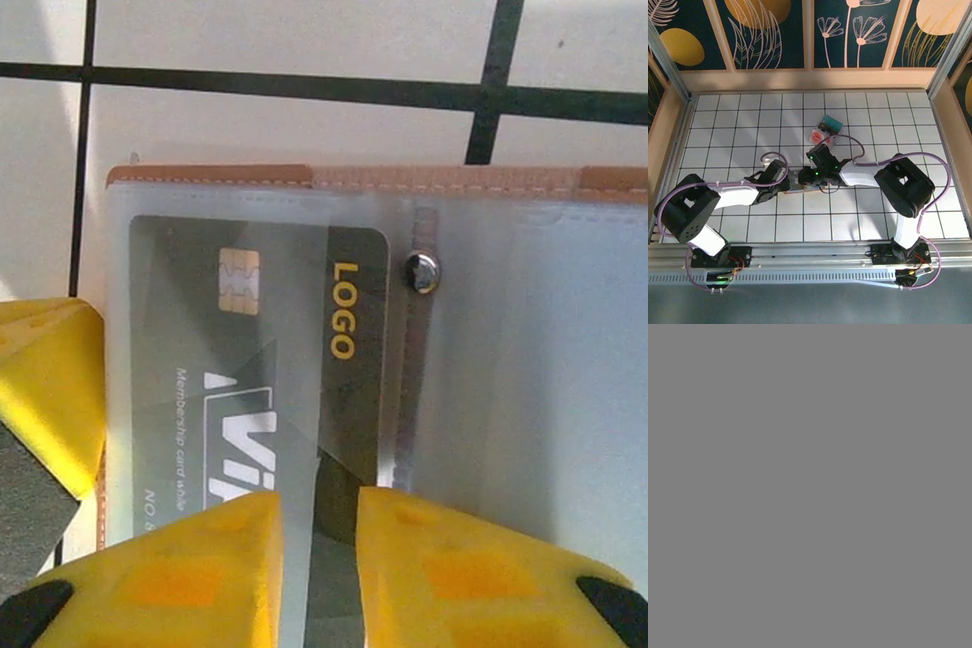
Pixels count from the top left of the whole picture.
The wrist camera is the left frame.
Query: How big is the gap between the gripper tips and the metal snap stud at pixel (425, 274)?
(A) 4.2 centimeters
(B) 8.3 centimeters
Result: A
Query: How big is the gap between the gripper tips and the card at pixel (265, 345)?
(A) 5.3 centimeters
(B) 1.7 centimeters
(C) 0.9 centimeters
(D) 3.0 centimeters
Result: D
